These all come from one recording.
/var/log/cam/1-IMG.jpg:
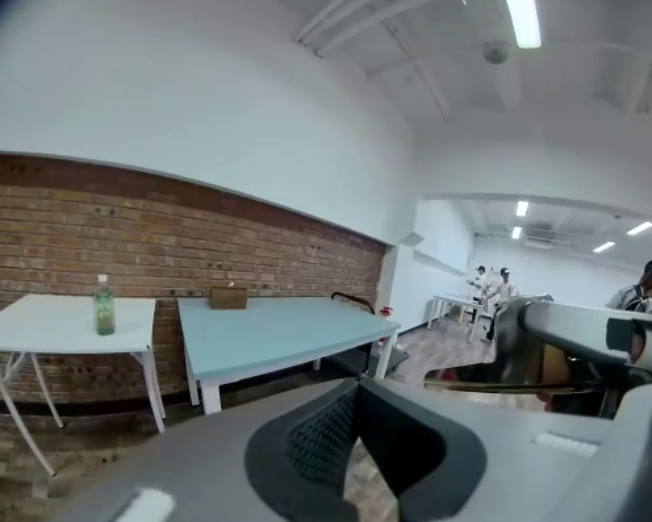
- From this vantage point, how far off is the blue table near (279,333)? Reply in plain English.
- The range from the camera to the blue table near (279,333) is 0.82m.
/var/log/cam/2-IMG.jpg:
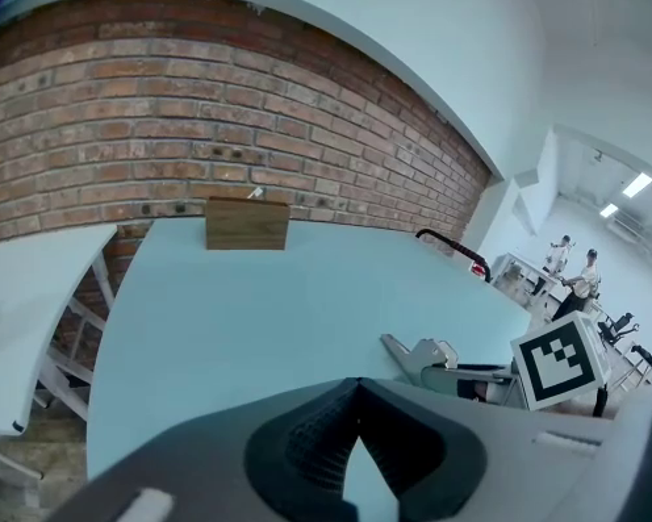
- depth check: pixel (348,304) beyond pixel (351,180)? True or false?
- false
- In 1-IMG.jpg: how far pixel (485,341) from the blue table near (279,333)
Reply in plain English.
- Measured in 3D, the distance from pixel (485,341) to the blue table near (279,333) is 4.26m.
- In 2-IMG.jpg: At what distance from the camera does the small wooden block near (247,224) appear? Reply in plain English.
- The small wooden block near (247,224) appears at a camera distance of 0.44m.
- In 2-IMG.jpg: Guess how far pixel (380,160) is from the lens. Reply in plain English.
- In camera coordinates, pixel (380,160) has a depth of 0.80m.
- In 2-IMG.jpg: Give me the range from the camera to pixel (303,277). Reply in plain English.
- From the lens, pixel (303,277) is about 0.42m away.
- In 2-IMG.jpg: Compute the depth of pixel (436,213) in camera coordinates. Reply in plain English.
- By my estimate, pixel (436,213) is 1.17m from the camera.
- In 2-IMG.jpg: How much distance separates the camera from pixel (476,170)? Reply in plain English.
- The depth of pixel (476,170) is 1.15m.
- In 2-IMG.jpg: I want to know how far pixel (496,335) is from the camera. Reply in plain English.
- Pixel (496,335) has a depth from the camera of 0.37m.
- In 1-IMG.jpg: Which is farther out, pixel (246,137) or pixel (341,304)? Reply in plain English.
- In terms of distance to the camera, between pixel (246,137) and pixel (341,304) the larger belongs to pixel (341,304).
